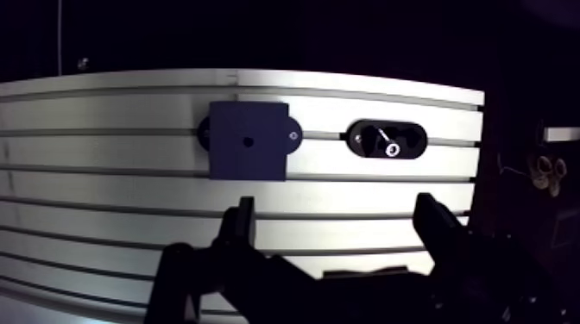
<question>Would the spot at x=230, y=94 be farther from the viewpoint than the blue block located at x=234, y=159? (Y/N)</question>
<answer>Y.</answer>
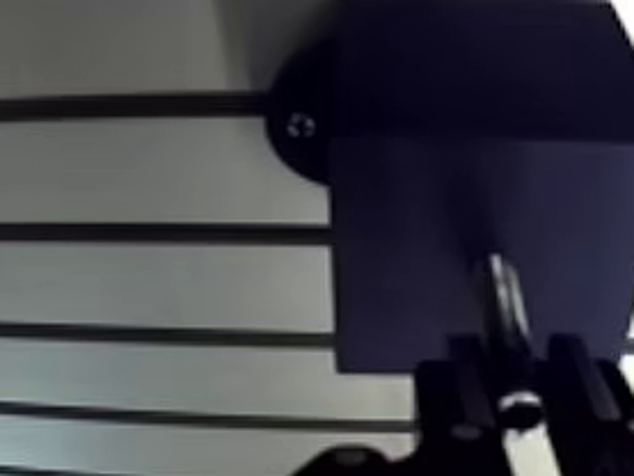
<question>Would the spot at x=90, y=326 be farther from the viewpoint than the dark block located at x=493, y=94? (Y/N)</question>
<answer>Y.</answer>
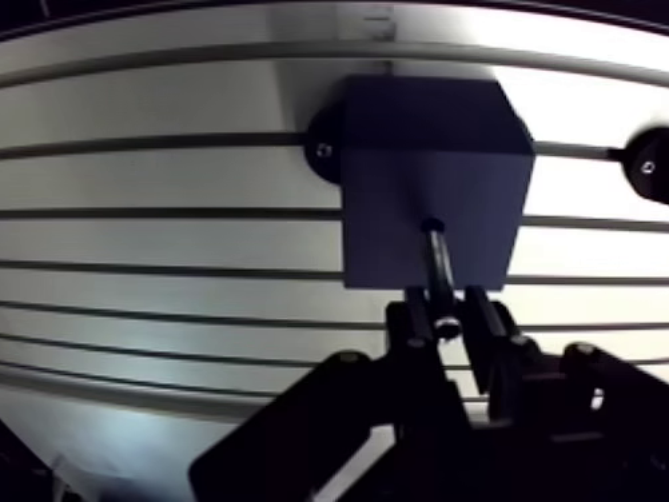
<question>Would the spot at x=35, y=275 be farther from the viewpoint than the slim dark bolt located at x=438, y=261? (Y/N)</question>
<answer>Y.</answer>
